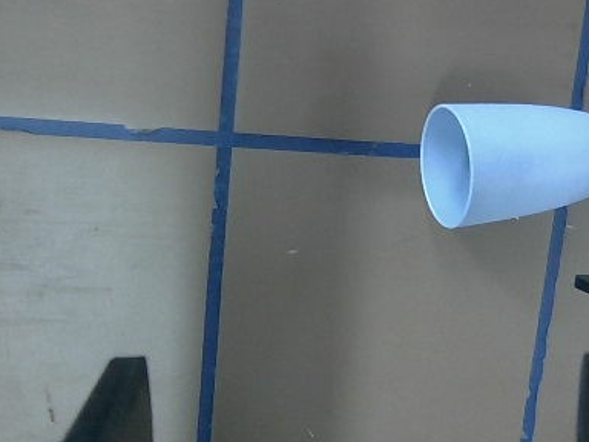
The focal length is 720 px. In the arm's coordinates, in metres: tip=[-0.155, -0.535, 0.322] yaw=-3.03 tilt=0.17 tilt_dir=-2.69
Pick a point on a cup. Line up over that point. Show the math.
Cup: pixel (499, 161)
Going straight down, the gripper lands at: (265, 186)
Offset right in the picture ≈ 0.131 m
Offset up in the picture ≈ 0.020 m
Picture right, in the arm's axes = (cos(yaw), sin(yaw)) = (cos(-3.03), sin(-3.03)) = (-0.994, -0.111)
Picture up, in the arm's axes = (-sin(yaw), cos(yaw)) = (0.111, -0.994)
Move = offset right × picture right + offset up × picture up = 0.131 × (-0.994, -0.111) + 0.020 × (0.111, -0.994) = (-0.128, -0.034) m
Goal = tip + move = (-0.155, -0.535) + (-0.128, -0.034) = (-0.283, -0.569) m
Length of the move = √((-0.128)² + (-0.034)²) = 0.132 m
Lined up before the move (within 0.02 m)? 0.132 ≥ 0.02, so no
